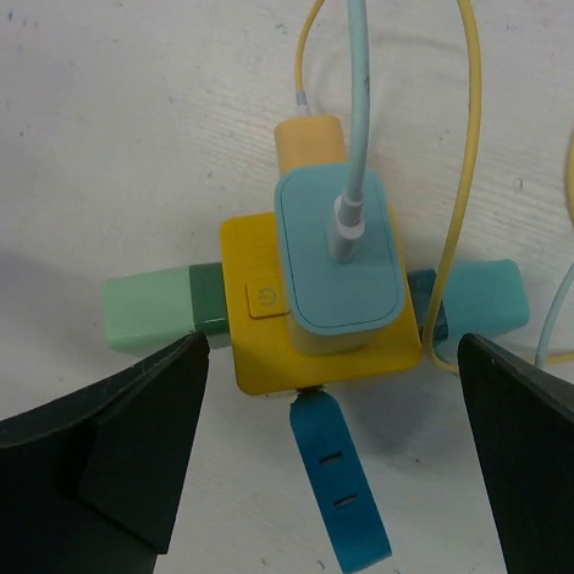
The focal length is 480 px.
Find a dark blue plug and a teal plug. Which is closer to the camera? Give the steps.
Dark blue plug: at (342, 491), depth: about 14.1 cm
Teal plug: at (483, 299), depth: about 17.0 cm
Compare the depths: 14.1 < 17.0
Closer: dark blue plug
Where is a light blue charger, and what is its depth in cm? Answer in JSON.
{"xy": [340, 269], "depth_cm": 11.2}
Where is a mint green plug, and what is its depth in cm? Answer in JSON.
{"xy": [154, 309], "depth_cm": 16.4}
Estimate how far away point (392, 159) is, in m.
0.216
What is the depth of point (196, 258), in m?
0.244
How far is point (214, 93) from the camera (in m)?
0.234
